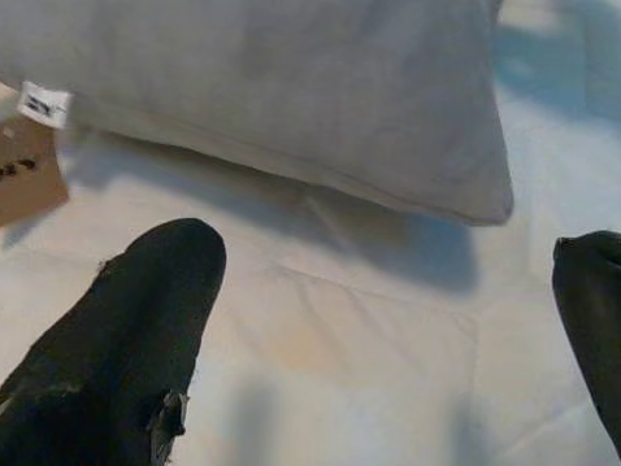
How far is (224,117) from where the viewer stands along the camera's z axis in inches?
7.25

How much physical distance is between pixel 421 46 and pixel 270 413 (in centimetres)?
15.0

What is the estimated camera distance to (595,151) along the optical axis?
25.6 centimetres

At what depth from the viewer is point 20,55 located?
20.3cm

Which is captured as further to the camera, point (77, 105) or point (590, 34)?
point (590, 34)

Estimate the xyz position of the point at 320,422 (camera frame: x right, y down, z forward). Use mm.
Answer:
(4, 75, 214)

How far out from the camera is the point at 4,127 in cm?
23.1

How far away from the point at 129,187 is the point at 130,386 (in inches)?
8.28

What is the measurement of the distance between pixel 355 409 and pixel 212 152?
0.116 metres

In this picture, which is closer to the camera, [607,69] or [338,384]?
[338,384]

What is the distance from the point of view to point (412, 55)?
0.163 m

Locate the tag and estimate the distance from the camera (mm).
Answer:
(12, 171), 237 mm

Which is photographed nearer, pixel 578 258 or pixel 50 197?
pixel 578 258

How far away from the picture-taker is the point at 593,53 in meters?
0.285

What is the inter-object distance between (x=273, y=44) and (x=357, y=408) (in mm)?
142

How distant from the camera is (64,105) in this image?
8.24 inches

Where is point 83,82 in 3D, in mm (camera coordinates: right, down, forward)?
(-84, -56, 198)

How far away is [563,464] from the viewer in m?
0.210
